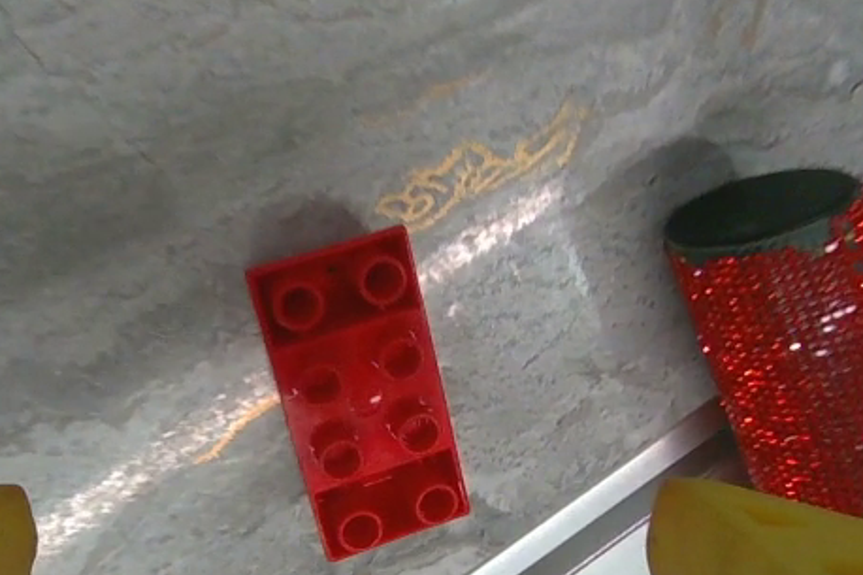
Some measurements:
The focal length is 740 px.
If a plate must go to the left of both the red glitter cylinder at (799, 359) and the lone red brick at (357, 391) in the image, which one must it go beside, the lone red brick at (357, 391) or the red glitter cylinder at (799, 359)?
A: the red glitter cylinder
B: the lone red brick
B
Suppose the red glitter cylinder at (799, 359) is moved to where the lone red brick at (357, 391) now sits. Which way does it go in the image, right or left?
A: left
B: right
A
